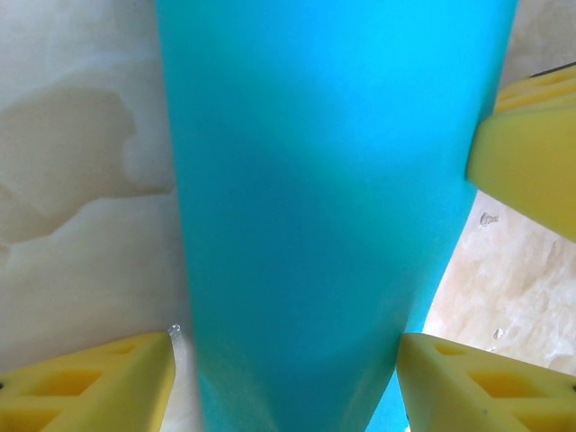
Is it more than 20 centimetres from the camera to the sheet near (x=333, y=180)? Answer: no
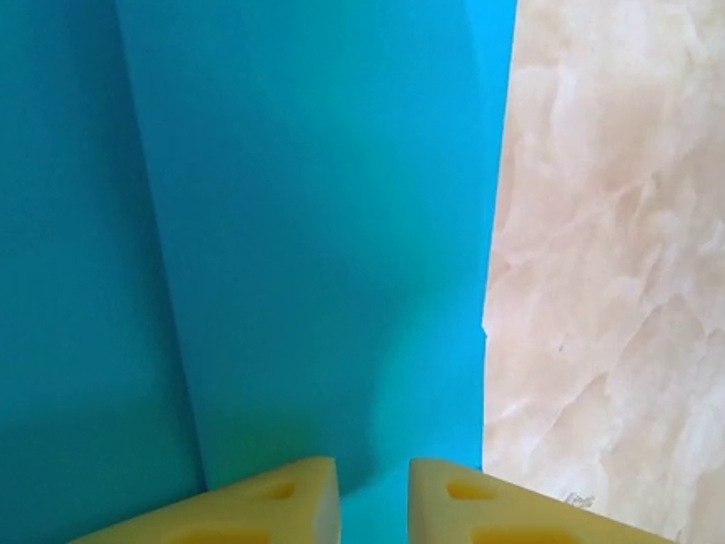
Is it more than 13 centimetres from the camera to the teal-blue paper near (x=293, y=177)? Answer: no
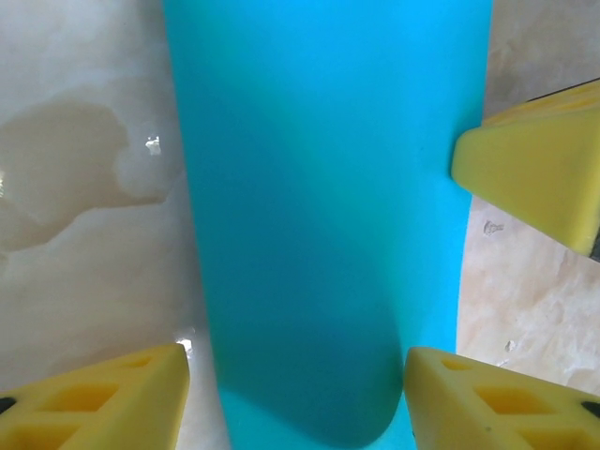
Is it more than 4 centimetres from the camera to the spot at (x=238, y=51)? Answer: yes
